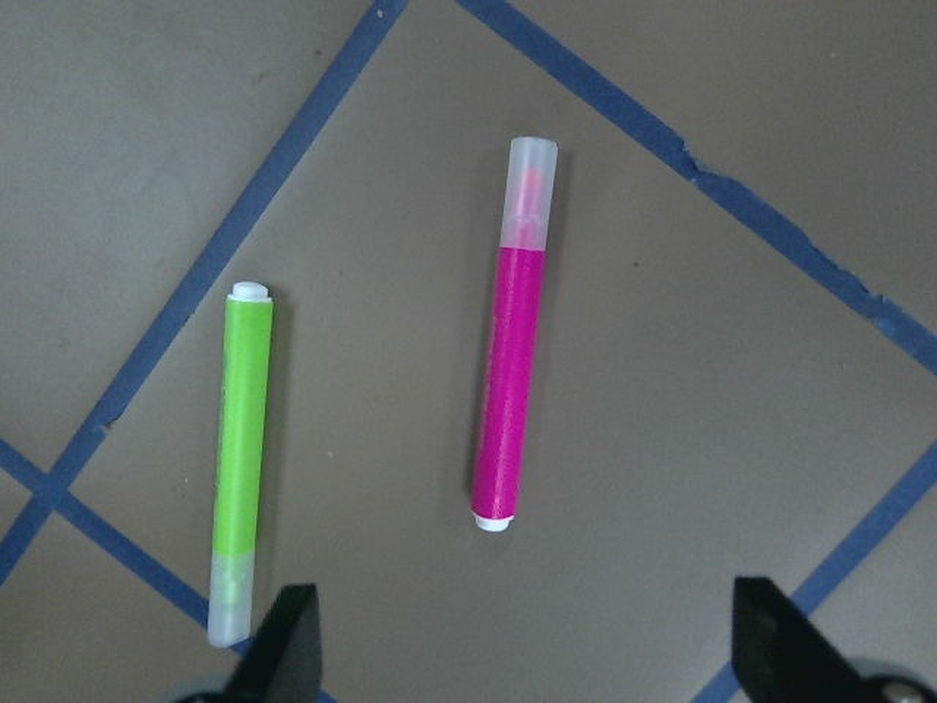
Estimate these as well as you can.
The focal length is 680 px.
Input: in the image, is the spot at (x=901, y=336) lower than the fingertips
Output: No
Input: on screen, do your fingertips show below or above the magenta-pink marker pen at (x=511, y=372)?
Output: Below
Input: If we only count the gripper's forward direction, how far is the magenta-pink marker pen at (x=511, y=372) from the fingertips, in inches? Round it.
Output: ~3 inches
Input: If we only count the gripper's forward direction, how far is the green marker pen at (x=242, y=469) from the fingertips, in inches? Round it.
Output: ~3 inches
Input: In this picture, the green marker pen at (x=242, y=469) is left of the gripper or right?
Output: Left
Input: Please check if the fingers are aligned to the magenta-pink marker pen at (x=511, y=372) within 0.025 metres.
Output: No
